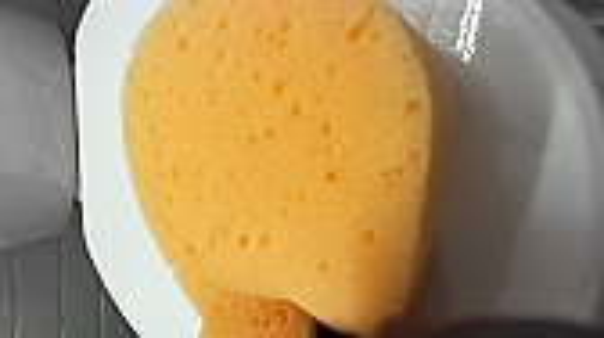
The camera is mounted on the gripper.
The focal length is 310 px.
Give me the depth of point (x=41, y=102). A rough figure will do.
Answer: 432 mm.
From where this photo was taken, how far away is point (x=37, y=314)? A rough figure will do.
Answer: 671 mm.
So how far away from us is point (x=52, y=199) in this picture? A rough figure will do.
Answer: 471 mm.
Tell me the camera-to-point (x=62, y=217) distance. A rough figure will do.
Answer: 505 mm.
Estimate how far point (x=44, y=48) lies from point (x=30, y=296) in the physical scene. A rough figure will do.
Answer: 525 mm.
